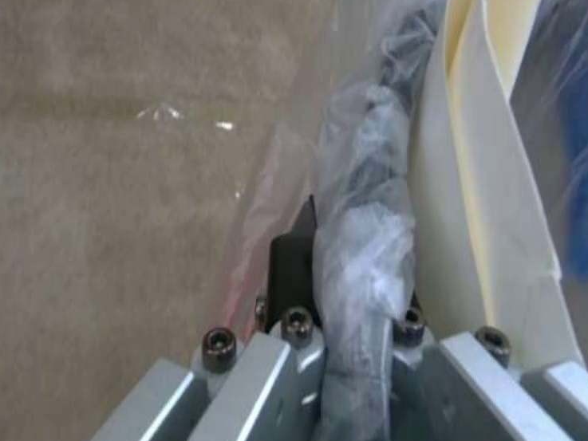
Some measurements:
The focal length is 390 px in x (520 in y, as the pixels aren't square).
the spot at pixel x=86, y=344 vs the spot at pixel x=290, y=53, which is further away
The spot at pixel x=290, y=53.
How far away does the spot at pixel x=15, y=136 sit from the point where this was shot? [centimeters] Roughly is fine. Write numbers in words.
Fifty-six centimetres.
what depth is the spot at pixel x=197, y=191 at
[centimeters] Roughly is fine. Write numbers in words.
Sixty-three centimetres.
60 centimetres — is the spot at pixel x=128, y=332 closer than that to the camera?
Yes.
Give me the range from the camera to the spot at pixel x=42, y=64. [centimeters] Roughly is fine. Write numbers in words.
Sixty-three centimetres.
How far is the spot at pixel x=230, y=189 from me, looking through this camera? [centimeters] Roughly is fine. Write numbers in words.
Sixty-six centimetres.
